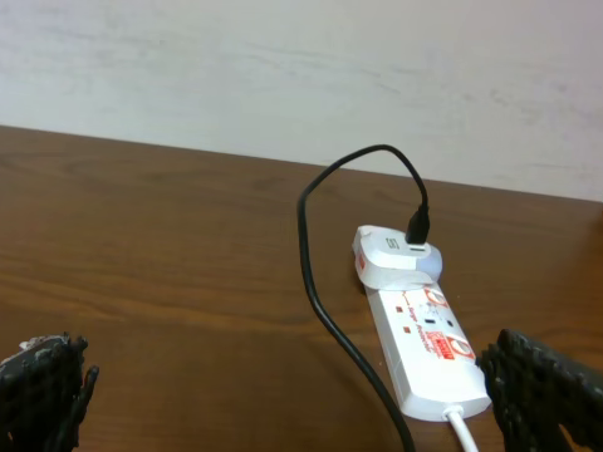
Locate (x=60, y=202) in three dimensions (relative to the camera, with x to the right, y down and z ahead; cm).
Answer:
(-26.2, -2.5, 42.6)

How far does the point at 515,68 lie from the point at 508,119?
71 mm

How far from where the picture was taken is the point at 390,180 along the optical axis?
60.6cm

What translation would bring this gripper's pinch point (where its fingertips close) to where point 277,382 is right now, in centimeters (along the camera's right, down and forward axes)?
(-1.1, 7.3, 18.6)

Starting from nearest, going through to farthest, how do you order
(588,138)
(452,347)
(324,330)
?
(452,347) → (324,330) → (588,138)

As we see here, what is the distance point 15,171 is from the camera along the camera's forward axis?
46.8cm

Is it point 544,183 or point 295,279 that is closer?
point 295,279

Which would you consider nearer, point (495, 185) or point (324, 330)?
point (324, 330)

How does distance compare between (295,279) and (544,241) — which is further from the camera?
(544,241)

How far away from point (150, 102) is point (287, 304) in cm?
37.9

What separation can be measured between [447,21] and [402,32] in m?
0.057

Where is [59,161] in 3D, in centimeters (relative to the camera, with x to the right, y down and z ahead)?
(-31.3, -8.4, 50.7)

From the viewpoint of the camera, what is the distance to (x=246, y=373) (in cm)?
28.2

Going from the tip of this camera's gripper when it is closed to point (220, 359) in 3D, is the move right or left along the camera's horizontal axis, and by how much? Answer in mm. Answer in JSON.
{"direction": "left", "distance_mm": 52}

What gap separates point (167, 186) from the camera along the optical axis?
1.617 ft

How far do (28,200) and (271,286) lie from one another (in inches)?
11.28

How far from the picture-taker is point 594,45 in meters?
0.545

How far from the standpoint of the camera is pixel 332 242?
17.33 inches

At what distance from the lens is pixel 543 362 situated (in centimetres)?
7.7

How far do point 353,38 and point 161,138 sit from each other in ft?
0.992

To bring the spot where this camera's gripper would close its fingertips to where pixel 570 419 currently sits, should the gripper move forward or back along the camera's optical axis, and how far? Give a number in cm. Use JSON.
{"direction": "back", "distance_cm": 2.7}

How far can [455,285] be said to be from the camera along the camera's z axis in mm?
416

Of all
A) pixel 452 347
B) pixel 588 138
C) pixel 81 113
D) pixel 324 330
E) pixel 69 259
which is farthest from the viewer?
pixel 588 138

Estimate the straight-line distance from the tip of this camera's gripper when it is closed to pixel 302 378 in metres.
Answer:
0.205

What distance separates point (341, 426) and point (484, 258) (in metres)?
0.291

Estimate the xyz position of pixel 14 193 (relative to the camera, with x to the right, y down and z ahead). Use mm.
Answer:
(-315, -35, 426)

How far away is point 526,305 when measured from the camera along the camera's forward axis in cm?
40.8
